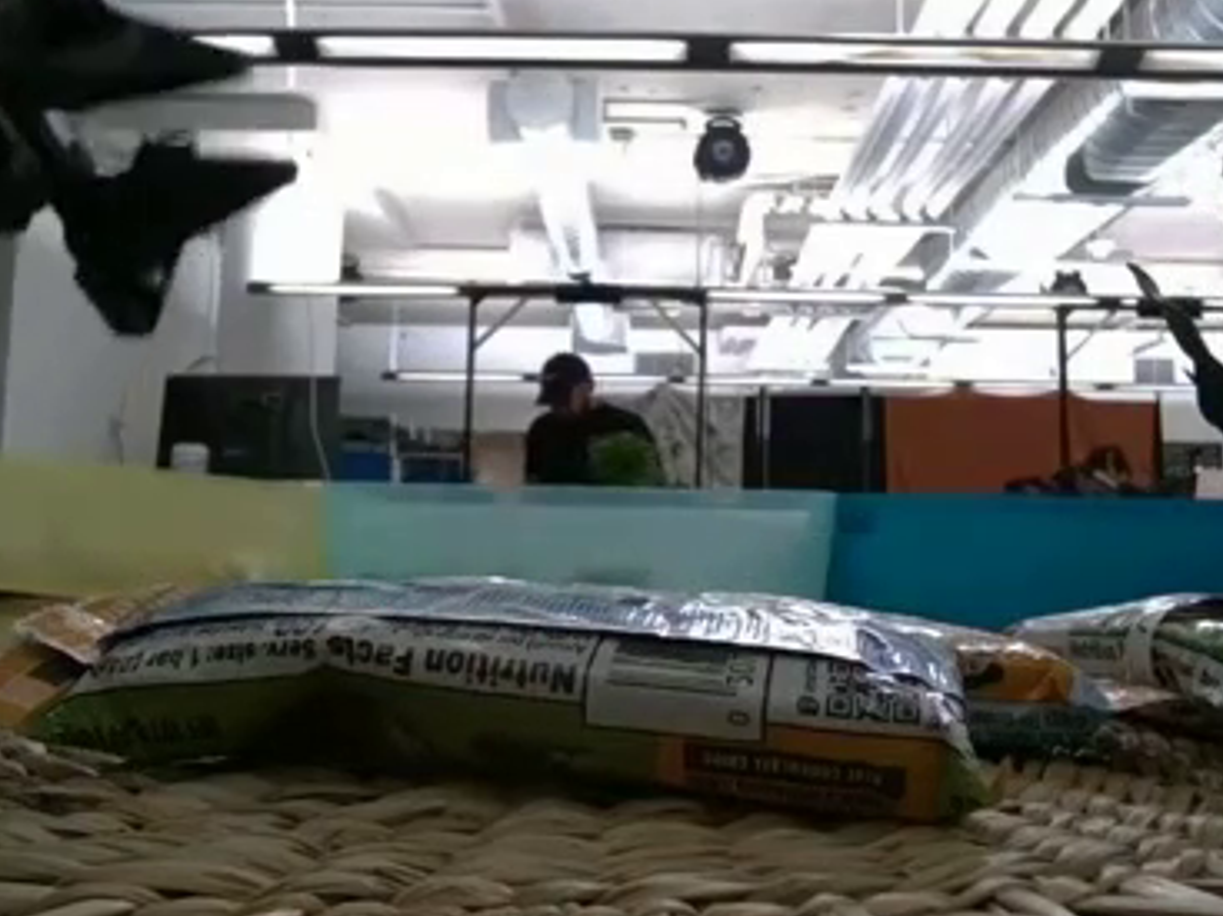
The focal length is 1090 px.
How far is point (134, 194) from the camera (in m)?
0.410
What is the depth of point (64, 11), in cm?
35.5
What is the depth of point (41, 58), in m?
0.340
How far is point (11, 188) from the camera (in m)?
0.397
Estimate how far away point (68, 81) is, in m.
0.342
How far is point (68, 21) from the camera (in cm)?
35.7
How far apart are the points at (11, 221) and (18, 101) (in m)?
0.063
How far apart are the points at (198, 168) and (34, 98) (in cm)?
7.1
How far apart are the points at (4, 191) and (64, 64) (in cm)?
7.1
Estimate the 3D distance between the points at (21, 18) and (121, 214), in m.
0.076
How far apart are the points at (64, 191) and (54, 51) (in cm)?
7.2
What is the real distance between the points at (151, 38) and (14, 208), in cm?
8.9
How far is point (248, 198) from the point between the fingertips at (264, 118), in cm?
3.4
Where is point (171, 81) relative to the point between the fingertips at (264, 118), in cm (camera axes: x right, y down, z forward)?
-2.0, -0.3, -2.9
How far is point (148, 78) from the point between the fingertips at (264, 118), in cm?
4.2
